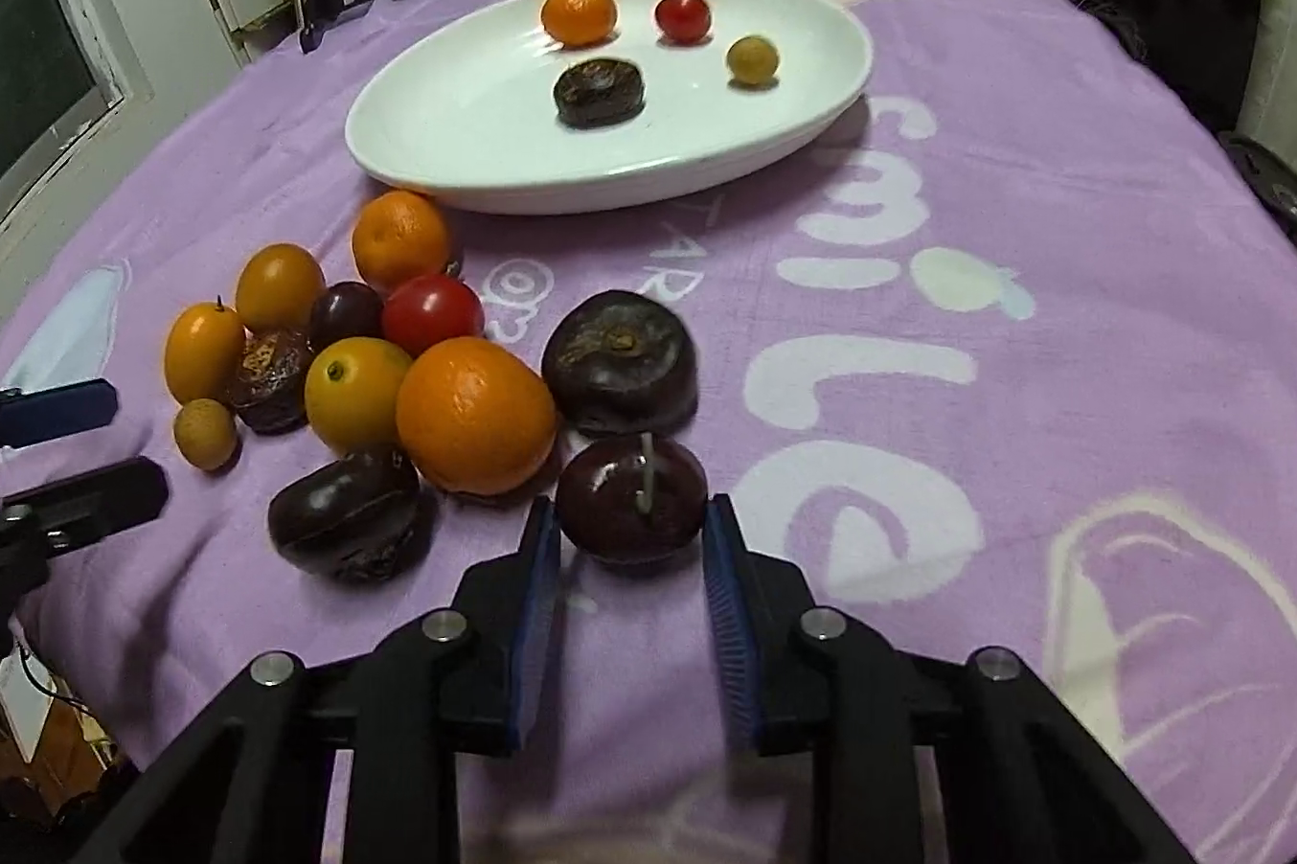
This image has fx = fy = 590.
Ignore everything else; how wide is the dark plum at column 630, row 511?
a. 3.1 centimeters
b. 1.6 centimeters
a.
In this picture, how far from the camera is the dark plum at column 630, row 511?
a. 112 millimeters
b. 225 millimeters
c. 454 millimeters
a.
